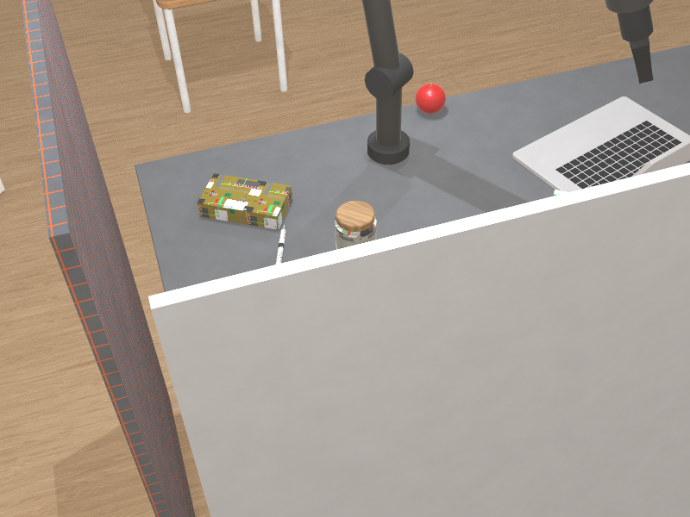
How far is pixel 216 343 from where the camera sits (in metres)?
1.00

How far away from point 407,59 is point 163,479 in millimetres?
875

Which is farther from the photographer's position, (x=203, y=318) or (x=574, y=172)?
(x=574, y=172)

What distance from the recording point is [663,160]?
147.8cm

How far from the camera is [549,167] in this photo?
171.1 centimetres

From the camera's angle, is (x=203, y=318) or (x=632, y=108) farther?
(x=632, y=108)

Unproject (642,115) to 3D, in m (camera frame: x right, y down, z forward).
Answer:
(0.628, -0.301, 1.819)

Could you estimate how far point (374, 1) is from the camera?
152.2cm

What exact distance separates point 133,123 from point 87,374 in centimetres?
115.4

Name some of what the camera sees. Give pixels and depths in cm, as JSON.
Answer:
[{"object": "laptop", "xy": [605, 147], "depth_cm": 174.7}]

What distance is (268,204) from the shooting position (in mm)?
1620

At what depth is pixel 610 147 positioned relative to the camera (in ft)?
5.74

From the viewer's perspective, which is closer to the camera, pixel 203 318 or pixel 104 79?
pixel 203 318

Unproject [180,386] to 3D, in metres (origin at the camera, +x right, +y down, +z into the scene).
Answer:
(-0.197, 0.153, 1.033)

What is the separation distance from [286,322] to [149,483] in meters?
0.36

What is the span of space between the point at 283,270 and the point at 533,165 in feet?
2.94

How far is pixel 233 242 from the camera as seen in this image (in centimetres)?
160.4

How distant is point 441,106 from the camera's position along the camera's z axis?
6.022 feet
